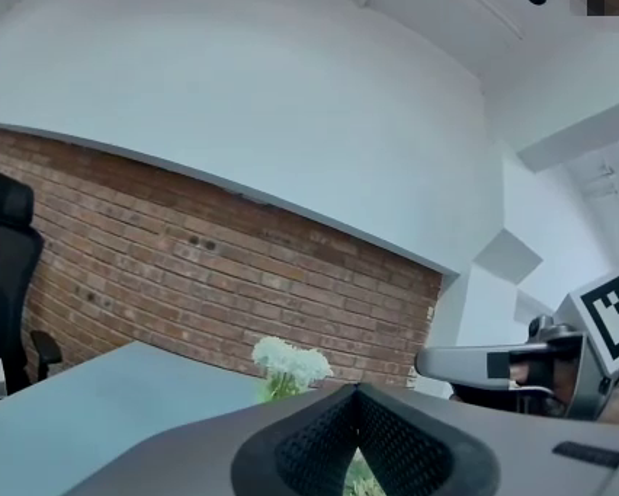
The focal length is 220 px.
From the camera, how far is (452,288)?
89.5cm

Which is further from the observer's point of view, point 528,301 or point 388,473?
point 528,301

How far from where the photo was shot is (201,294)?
2.685 ft

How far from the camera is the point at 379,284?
93.8 cm

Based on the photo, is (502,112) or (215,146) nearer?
(215,146)

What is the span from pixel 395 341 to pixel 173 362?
92.1 centimetres

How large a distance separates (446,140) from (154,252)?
1.466 metres

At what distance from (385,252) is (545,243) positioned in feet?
2.934

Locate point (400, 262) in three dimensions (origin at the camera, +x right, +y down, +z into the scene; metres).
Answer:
(0.426, 0.063, 0.972)

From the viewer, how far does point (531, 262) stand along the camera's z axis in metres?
0.754

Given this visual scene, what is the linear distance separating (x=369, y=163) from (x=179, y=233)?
32.00 inches

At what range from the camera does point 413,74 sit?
1055mm

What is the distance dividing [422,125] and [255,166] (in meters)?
0.847

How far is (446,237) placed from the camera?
0.880 meters

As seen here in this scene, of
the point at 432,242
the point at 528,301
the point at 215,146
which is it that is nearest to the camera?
the point at 215,146

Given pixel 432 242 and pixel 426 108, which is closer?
pixel 432 242

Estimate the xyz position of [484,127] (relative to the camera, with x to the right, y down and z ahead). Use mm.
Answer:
(1113, -860, 1104)

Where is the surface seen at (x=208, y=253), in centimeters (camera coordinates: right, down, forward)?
(-39.6, 1.7, 85.1)

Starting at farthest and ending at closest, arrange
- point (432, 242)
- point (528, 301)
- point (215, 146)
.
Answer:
point (528, 301)
point (432, 242)
point (215, 146)

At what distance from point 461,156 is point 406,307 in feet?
2.894

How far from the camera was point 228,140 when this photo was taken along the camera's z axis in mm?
800

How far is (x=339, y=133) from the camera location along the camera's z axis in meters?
0.880

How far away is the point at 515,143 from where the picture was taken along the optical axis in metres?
0.849
